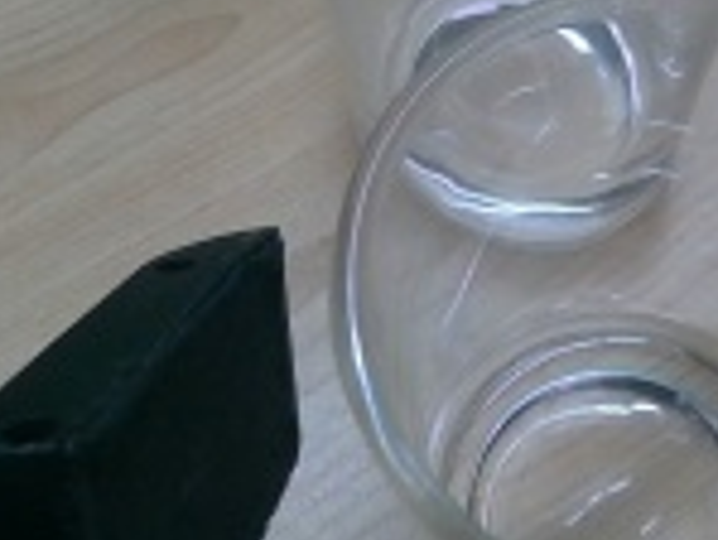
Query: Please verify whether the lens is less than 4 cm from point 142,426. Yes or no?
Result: no
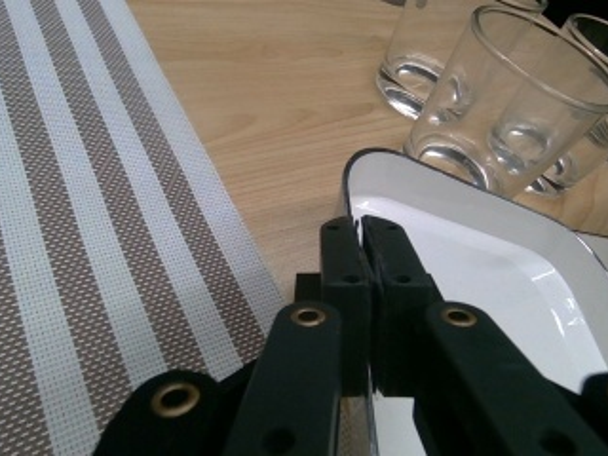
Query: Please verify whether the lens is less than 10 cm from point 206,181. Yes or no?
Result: no
